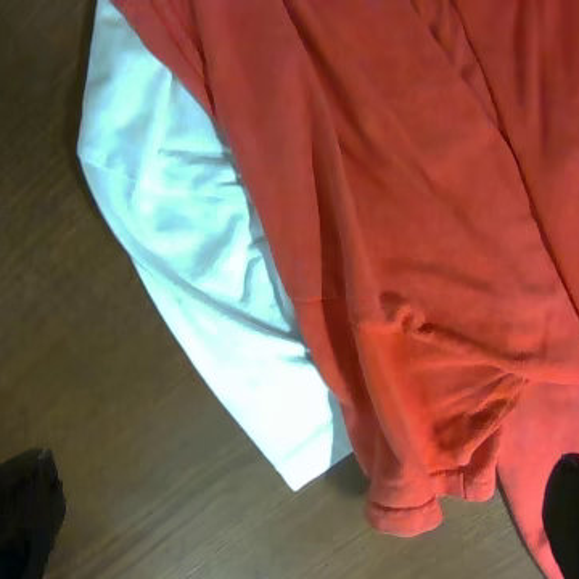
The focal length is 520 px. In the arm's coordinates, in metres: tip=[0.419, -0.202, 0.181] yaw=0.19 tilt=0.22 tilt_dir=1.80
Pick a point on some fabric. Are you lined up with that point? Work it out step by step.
Fabric: at (169, 195)
Going straight down, the gripper lands at: (307, 288)
Offset right in the picture: about -0.070 m
Offset up in the picture: about 0.045 m
Picture right, in the arm's axes = (cos(yaw), sin(yaw)) = (cos(0.19), sin(0.19)) = (0.982, 0.189)
Picture up, in the arm's axes = (-sin(yaw), cos(yaw)) = (-0.189, 0.982)
Move = offset right * picture right + offset up * picture up = -0.070 * (0.982, 0.189) + 0.045 * (-0.189, 0.982) = (-0.077, 0.031) m
New position = tip + move = (0.419, -0.202) + (-0.077, 0.031) = (0.342, -0.171) m
Distance to move = sqrt((-0.077)^2 + 0.031^2) = 0.083 m
Lined up (within 0.02 m)? 0.083 >= 0.02, so no
